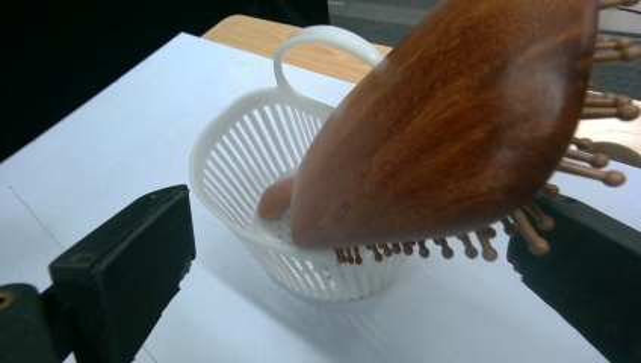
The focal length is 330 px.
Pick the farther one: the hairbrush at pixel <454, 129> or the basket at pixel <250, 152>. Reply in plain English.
Out of the hairbrush at pixel <454, 129> and the basket at pixel <250, 152>, the one further from the camera is the basket.
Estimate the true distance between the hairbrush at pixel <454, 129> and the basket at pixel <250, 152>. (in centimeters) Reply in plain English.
The hairbrush at pixel <454, 129> and the basket at pixel <250, 152> sit about 18.8 centimeters from each other.
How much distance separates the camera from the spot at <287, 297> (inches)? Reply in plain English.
The range from the camera to the spot at <287, 297> is 9.1 inches.
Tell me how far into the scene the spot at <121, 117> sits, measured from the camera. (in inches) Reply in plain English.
Looking through the camera, the spot at <121, 117> is about 15.6 inches away.
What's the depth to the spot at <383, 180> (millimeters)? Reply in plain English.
From the viewpoint of this photo, the spot at <383, 180> is 78 millimeters away.
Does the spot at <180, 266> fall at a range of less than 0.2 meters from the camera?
yes
